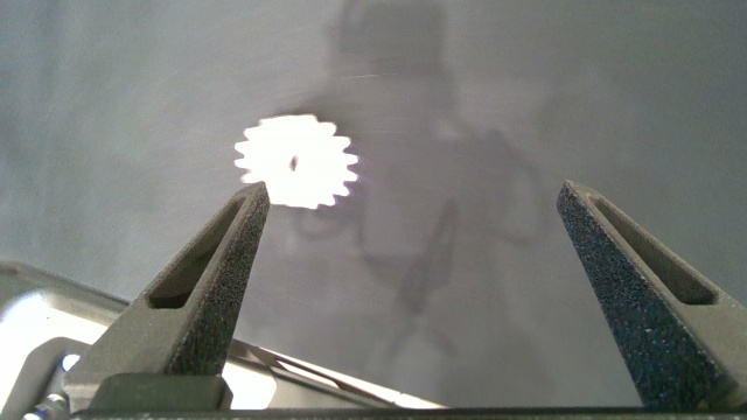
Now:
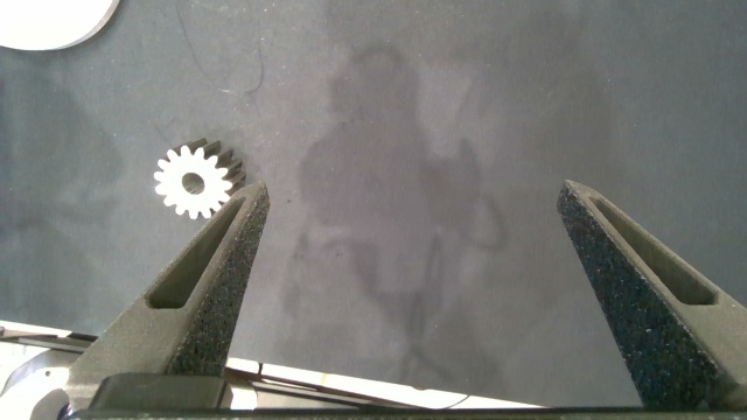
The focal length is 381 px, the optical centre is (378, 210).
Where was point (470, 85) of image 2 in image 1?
[648, 115]
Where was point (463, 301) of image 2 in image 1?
[540, 343]
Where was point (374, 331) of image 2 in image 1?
[433, 354]
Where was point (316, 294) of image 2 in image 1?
[384, 305]
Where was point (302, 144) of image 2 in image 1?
[425, 139]
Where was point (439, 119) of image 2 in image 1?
[595, 146]
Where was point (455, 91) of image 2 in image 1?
[627, 118]
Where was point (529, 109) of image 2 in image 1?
[703, 158]
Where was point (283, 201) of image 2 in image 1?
[379, 199]
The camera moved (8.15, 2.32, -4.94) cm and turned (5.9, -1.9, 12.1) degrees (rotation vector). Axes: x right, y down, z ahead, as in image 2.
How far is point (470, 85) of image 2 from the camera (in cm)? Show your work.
Same point in image 1: (648, 115)
Lens distortion: small
Without the rotation = (648, 115) rotated by (-5.9, 1.9, -12.1) degrees = (638, 99)
Parallax in x = 638 - 470 = 168 px
Pixels from centre = 638 - 378 = 260 px
Depth = (focal length · move right - pixels from centre · move ahead) / parallax = (381 · 8.15 - 260 · (-4.94)) / 168 = (3105.15 - (-1284.4)) / 168 = 4389.55 / 168 = 26.1 cm
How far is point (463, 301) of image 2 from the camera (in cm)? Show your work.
Same point in image 1: (540, 343)
Lens distortion: small
Without the rotation = (540, 343) rotated by (-5.9, 1.9, -12.1) degrees = (592, 350)
Parallax in x = 592 - 463 = 129 px
Pixels from centre = 592 - 378 = 214 px
Depth = (focal length · move right - pixels from centre · move ahead) / parallax = (381 · 8.15 - 214 · (-4.94)) / 129 = (3105.15 - (-1057.16)) / 129 = 4162.31 / 129 = 32.3 cm
